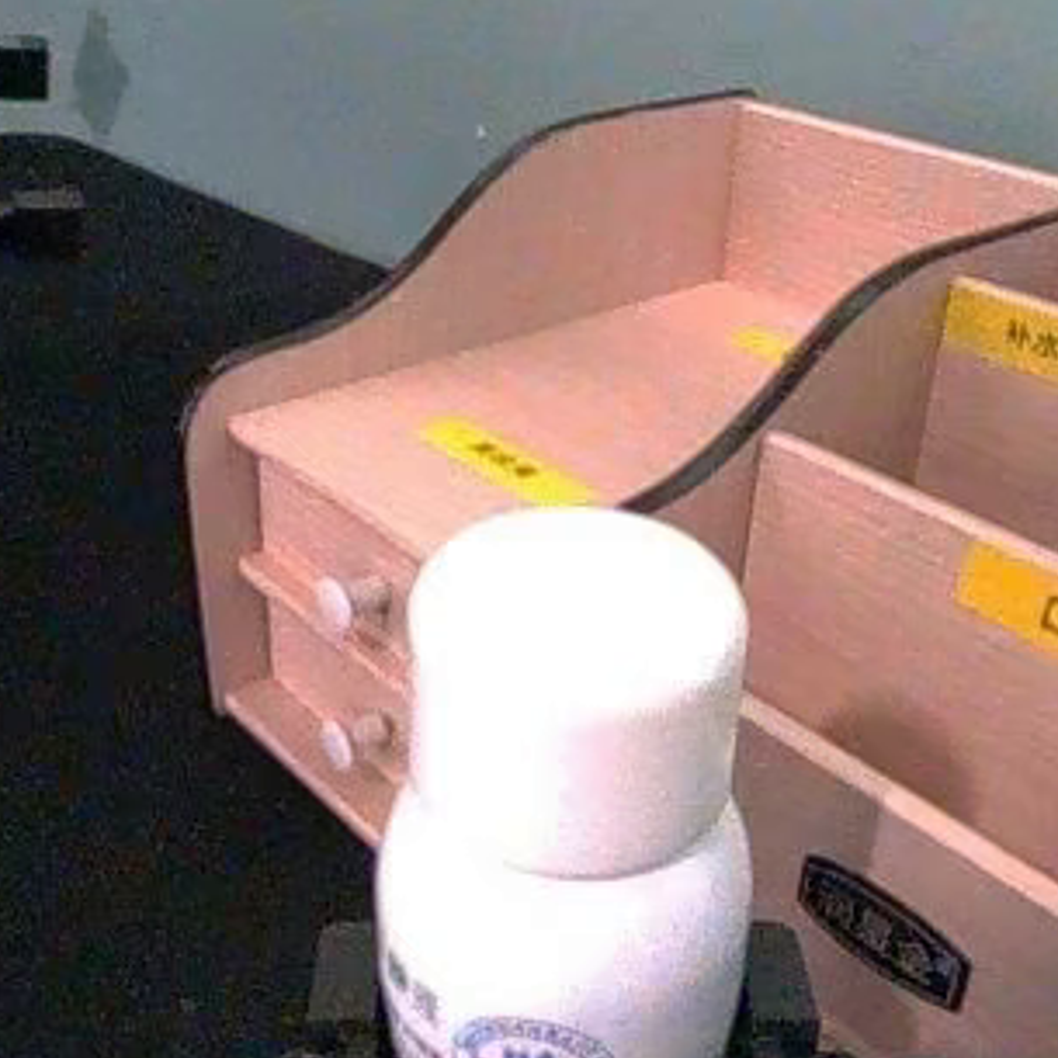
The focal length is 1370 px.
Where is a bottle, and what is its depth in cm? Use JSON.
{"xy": [560, 896], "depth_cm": 13.0}
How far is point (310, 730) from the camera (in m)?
0.34
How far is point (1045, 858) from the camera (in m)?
0.25
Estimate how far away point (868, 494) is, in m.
0.25
